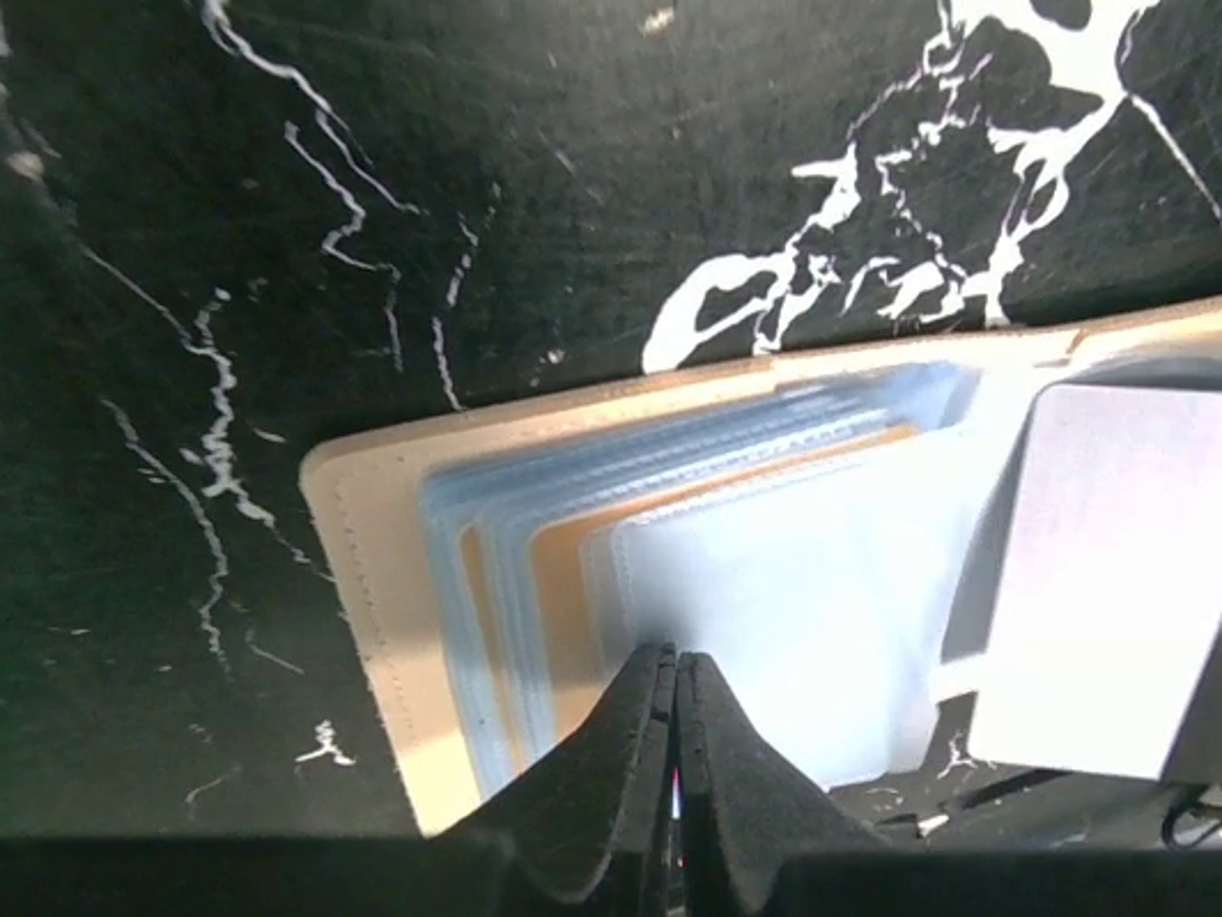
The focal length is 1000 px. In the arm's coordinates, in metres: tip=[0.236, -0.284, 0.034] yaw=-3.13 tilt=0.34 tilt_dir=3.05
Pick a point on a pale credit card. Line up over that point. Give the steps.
Pale credit card: at (1142, 566)
Going straight down, the gripper lands at: (639, 587)
Gap right in the picture: about 0.078 m
Gap up in the picture: about 0.002 m
Picture right, in the arm's axes = (cos(yaw), sin(yaw)) = (cos(-3.13), sin(-3.13)) = (-1.000, -0.012)
Picture up, in the arm's axes = (-sin(yaw), cos(yaw)) = (0.012, -1.000)
Move = gap right * picture right + gap up * picture up = 0.078 * (-1.000, -0.012) + 0.002 * (0.012, -1.000) = (-0.078, -0.003) m
Goal = tip + move = (0.236, -0.284) + (-0.078, -0.003) = (0.158, -0.287) m
Distance to move = sqrt((-0.078)^2 + (-0.003)^2) = 0.078 m
Lined up already (within 0.02 m)? 0.078 >= 0.02, so no
